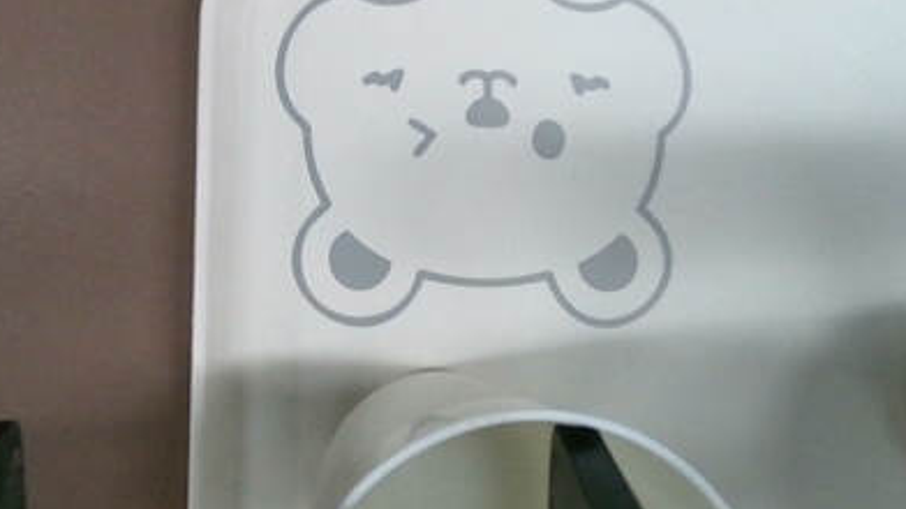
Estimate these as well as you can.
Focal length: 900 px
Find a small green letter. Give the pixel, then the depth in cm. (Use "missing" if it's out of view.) missing
